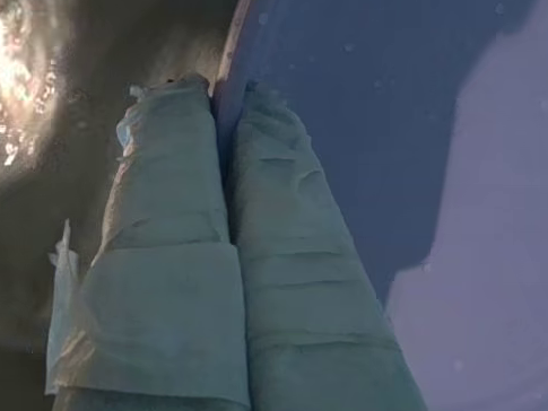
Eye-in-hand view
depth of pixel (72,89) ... 45.9 cm
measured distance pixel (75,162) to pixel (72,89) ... 4.9 cm
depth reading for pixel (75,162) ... 47.5 cm
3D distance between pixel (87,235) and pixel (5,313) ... 7.8 cm
